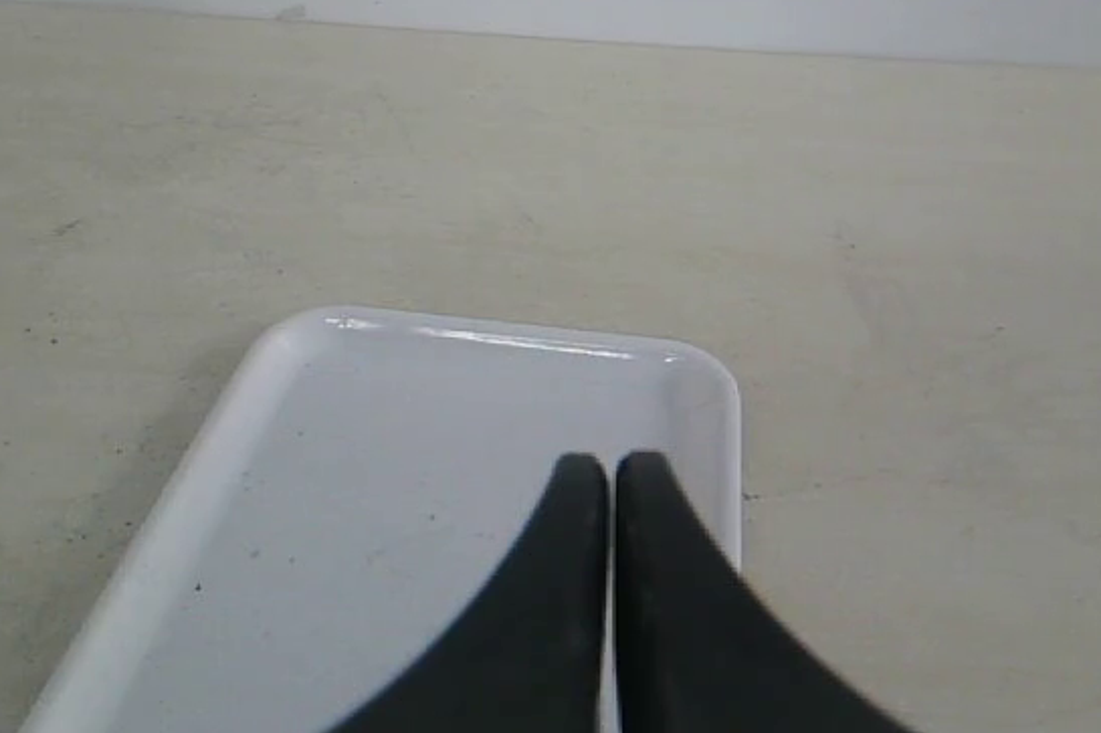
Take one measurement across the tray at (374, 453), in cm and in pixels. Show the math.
Real span ~ 23.3 cm
Edge pixels: (84, 629), (705, 355)
Span in pixels = sqrt((705 - 84)**2 + (629 - 355)**2) = 679 px
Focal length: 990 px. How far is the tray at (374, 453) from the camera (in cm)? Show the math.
Depth = focal length * real span / span in pixels = 990 * 23.3 / 679 = 34.0 cm
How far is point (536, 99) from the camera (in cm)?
60.0
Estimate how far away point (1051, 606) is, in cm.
33.1
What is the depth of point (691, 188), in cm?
52.7
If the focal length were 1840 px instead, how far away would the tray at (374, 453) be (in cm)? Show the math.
Depth = focal length * real span / span in pixels = 1840 * 23.3 / 679 = 63.1 cm
